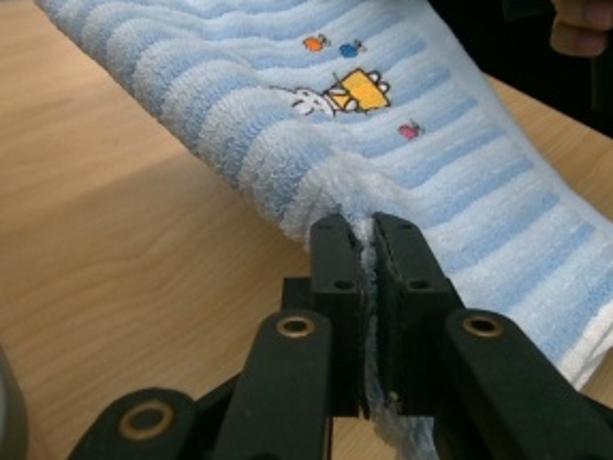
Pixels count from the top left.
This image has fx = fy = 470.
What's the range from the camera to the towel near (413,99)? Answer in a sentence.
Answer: I'd estimate 19.3cm.
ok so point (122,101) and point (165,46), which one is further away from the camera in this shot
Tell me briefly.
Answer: Point (122,101), by depth.
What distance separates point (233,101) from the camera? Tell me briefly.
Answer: Roughly 12.6cm.
